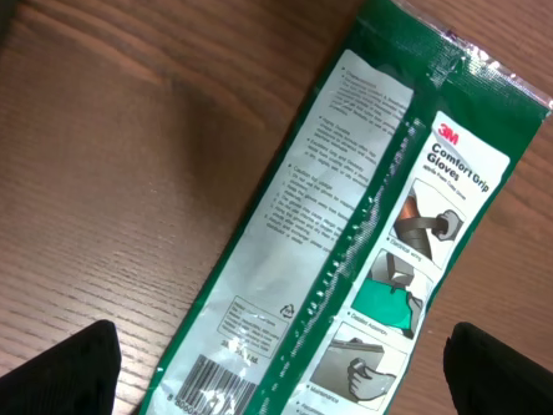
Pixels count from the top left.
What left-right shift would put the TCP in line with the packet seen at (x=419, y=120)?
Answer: Roughly 8.4 cm right.
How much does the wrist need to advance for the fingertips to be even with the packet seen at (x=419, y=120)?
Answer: Around 17.0 cm forward.
